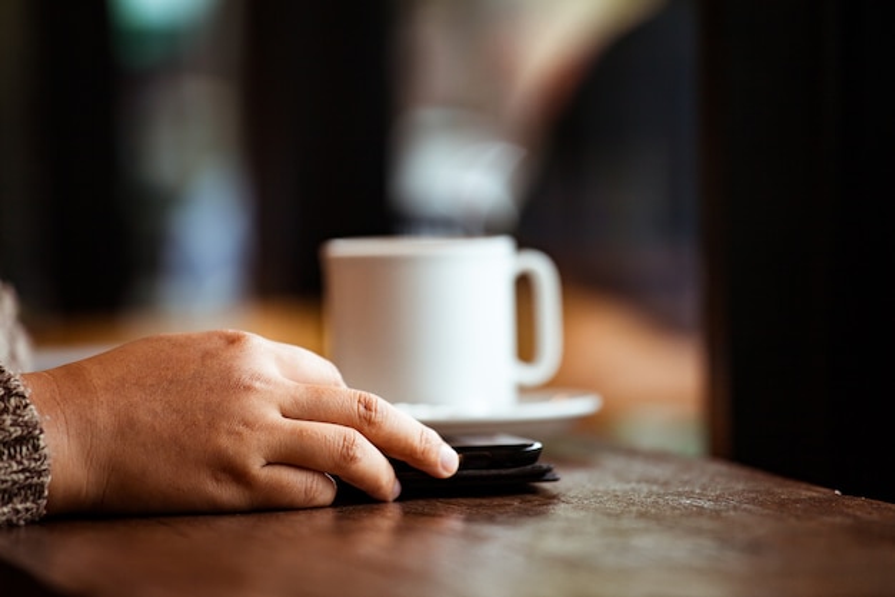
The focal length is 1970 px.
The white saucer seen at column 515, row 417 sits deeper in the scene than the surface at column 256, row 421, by 156 millimetres.
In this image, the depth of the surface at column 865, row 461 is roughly 1005 millimetres.
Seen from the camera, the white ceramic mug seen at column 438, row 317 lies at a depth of 960 millimetres.
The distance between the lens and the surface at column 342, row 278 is 973 millimetres.
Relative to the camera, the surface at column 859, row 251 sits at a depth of 1004 millimetres.
